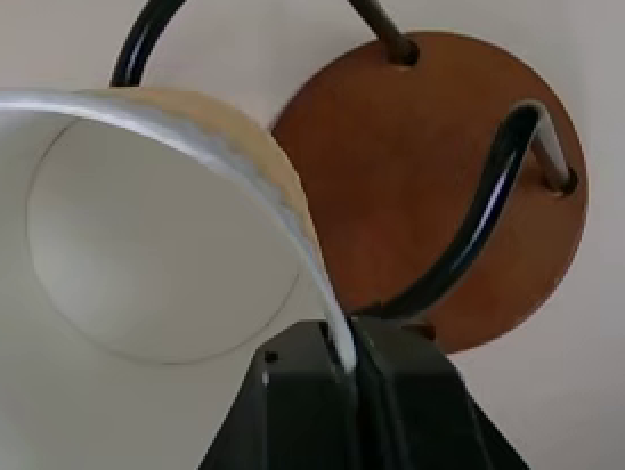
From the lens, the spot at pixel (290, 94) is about 318mm away.
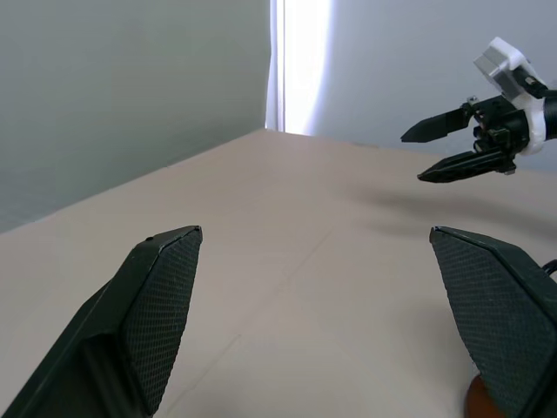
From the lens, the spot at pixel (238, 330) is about 315mm away.
